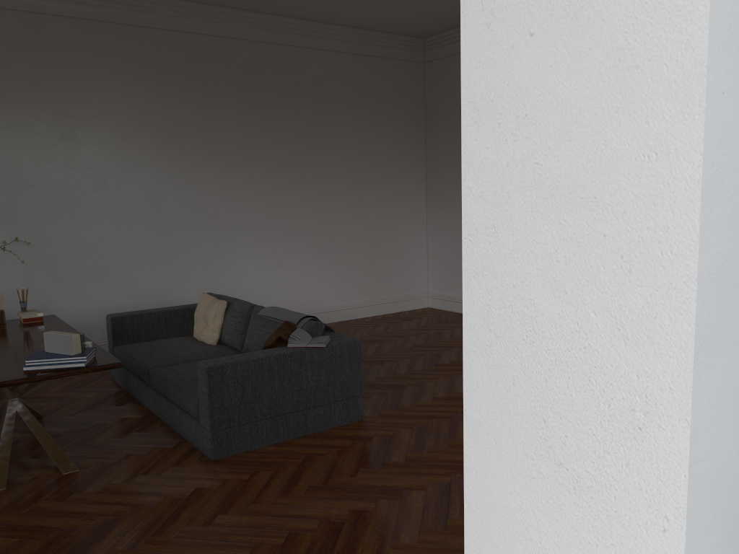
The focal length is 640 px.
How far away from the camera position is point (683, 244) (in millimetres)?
575

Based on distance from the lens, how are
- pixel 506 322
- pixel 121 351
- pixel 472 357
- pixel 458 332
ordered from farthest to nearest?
pixel 458 332, pixel 121 351, pixel 472 357, pixel 506 322

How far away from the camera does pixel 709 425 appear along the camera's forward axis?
48.7 inches

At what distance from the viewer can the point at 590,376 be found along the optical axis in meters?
0.67

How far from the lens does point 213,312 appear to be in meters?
6.00

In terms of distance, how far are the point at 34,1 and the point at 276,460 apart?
5.35m

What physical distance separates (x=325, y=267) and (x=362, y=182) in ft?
4.34

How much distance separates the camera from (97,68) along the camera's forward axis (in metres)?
6.86

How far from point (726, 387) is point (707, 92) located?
0.57m

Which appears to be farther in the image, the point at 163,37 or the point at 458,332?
the point at 458,332

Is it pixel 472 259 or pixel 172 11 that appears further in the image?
pixel 172 11

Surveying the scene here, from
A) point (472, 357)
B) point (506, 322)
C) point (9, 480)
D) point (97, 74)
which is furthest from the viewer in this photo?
point (97, 74)

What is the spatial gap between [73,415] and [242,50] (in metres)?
4.76

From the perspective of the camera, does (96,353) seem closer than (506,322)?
No

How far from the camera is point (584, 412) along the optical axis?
2.23 feet

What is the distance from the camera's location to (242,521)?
11.3 ft

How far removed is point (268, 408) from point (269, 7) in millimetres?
5316

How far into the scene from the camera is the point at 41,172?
6.65 m

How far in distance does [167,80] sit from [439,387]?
15.3 feet

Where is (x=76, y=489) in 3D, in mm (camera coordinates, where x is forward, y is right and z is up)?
(3890, -1779, -1207)

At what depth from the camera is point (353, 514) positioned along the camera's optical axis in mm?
3481

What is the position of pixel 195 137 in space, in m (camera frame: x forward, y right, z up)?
(7.56, -2.05, 1.81)

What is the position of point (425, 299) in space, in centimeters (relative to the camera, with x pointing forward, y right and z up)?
(989, 86, -14)
